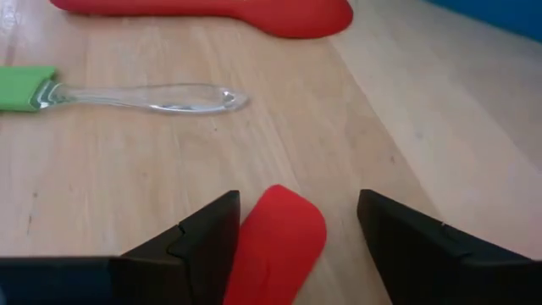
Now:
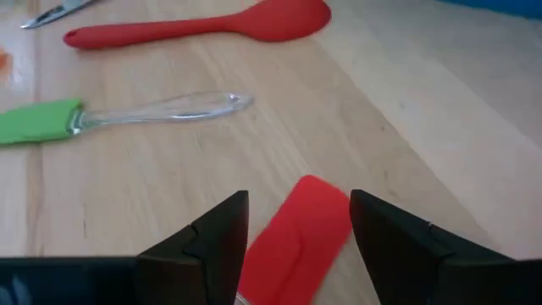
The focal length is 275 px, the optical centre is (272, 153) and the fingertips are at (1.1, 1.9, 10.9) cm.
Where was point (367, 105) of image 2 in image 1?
[378, 127]
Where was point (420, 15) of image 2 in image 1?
[451, 34]
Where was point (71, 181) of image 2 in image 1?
[24, 164]
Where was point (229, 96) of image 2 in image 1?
[223, 92]
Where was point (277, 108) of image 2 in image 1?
[274, 115]
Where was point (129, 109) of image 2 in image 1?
[109, 90]
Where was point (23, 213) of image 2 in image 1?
out of view
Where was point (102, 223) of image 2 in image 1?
[49, 221]
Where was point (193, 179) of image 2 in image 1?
[164, 183]
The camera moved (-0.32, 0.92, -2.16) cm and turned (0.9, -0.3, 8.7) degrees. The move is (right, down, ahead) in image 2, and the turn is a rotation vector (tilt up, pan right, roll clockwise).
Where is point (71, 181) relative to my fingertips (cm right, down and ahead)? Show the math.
Same point in image 1: (24, 164)
Lens distortion: small
Corrected for the turn = (24, 164) rotated by (-0.9, 0.3, -8.7) degrees = (31, 205)
Parallax in x = 31 - 71 = -40 px
Pixels from centre = 31 - 272 = -241 px
Depth = (focal length · move right - pixels from centre · move ahead) / parallax = (275 · (-0.32) - (-241) · (-2.16)) / (-40) = (-88 - 520.56) / (-40) = -608.56 / (-40) = 15.2 cm
Right of the camera = (x - centre x) · depth / focal length = (71 - 272) · 15.2 / 275 = -11.1 cm
Down from the camera = (y - centre y) · depth / focal length = (181 - 153) · 15.2 / 275 = 1.5 cm
From the fingertips = (right, down, depth) - fingertips = (-11.1, 1.5, 15.2) - (1.1, 1.9, 10.9) = (-12.2, -0.4, 4.3) cm
Between the fingers? no
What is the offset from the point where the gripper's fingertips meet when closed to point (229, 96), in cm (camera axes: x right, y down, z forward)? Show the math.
Same point in image 1: (223, 92)
Lens distortion: small
Corrected for the turn = (223, 92) rotated by (-0.9, 0.3, -8.7) degrees = (216, 105)
Parallax in x = 216 - 229 = -13 px
Pixels from centre = 216 - 272 = -56 px
Depth = (focal length · move right - pixels from centre · move ahead) / parallax = (275 · (-0.32) - (-56) · (-2.16)) / (-13) = (-88 - 120.96) / (-13) = -208.96 / (-13) = 16.1 cm
Right of the camera = (x - centre x) · depth / focal length = (229 - 272) · 16.1 / 275 = -2.5 cm
Down from the camera = (y - centre y) · depth / focal length = (96 - 153) · 16.1 / 275 = -3.3 cm
From the fingertips = (right, down, depth) - fingertips = (-2.5, -3.3, 16.1) - (1.1, 1.9, 10.9) = (-3.6, -5.2, 5.2) cm
Between the fingers? no
